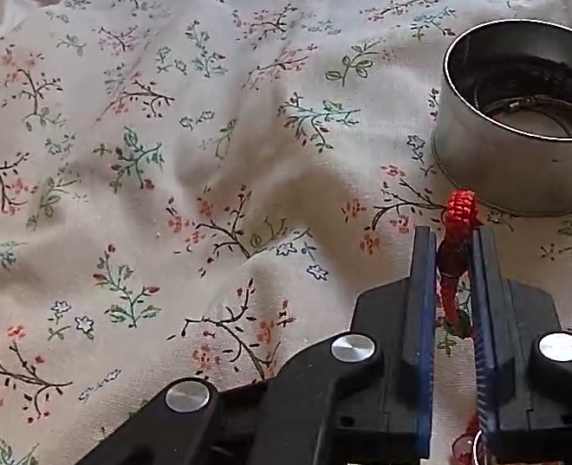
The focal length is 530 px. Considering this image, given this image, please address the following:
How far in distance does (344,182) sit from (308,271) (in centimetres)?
4.5

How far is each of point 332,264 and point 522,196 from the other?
3.59 inches

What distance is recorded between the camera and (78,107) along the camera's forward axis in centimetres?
37.4

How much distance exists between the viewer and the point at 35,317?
239mm

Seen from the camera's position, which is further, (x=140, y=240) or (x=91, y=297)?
(x=140, y=240)

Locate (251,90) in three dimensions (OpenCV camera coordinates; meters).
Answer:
(-0.023, -0.087, 0.326)

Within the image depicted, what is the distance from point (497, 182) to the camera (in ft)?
0.737

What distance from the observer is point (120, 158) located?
0.306 m

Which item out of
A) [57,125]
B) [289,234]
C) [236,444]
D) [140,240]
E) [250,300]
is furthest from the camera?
[57,125]

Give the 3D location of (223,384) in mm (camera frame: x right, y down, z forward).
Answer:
(-27, 60, 203)

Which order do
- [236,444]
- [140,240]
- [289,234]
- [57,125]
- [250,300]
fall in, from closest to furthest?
[236,444]
[250,300]
[289,234]
[140,240]
[57,125]

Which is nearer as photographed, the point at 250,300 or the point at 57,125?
the point at 250,300

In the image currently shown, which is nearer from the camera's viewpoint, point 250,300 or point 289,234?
point 250,300

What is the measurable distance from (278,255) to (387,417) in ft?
0.535

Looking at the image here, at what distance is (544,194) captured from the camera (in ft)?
0.719

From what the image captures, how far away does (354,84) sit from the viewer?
0.974ft

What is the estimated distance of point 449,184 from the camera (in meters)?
0.249

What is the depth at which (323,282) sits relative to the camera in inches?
9.02

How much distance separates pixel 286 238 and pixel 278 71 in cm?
12.1

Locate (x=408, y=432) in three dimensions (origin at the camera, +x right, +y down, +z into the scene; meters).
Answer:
(0.016, 0.030, 0.073)

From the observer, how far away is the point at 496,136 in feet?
0.678

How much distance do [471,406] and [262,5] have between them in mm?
368

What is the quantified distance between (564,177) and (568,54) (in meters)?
0.089
